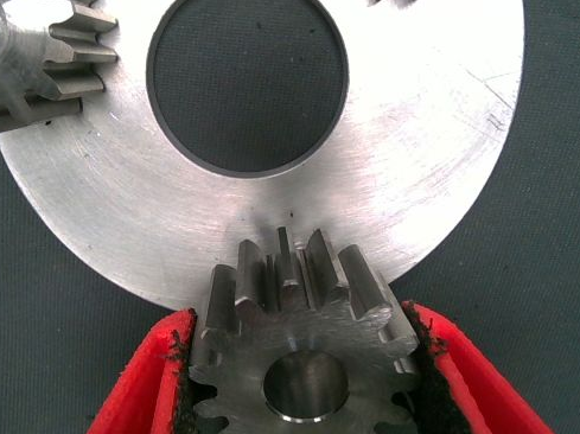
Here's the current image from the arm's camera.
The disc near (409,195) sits 13 centimeters from the camera.
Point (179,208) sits 12 centimeters from the camera.
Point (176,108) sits 12 centimeters from the camera.
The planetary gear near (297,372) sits 8 centimeters from the camera.
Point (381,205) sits 13 centimeters from the camera.
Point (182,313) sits 9 centimeters from the camera.
